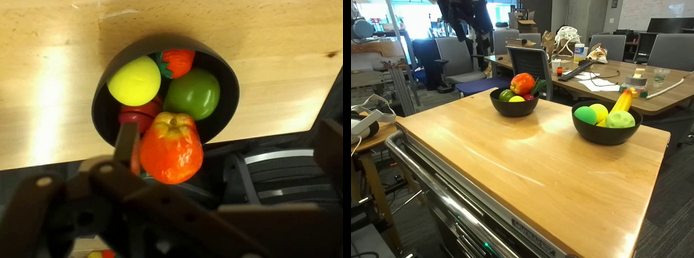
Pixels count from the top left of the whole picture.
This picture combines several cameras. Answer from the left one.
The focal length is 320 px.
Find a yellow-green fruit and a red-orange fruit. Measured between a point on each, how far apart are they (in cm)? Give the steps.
Yellow-green fruit: at (135, 81), depth ~ 34.0 cm
Red-orange fruit: at (171, 154), depth ~ 35.1 cm
Offset across the image ~ 8.7 cm
Depth offset = 35.1 - 34.0 = 1.1 cm
Straight-line distance = sqrt(offset across the image**2 + depth offset**2) = sqrt(8.7**2 + 1.1**2) = 8.8 cm
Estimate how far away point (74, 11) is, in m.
0.331
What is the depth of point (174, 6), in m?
0.349
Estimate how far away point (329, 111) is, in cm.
200.2
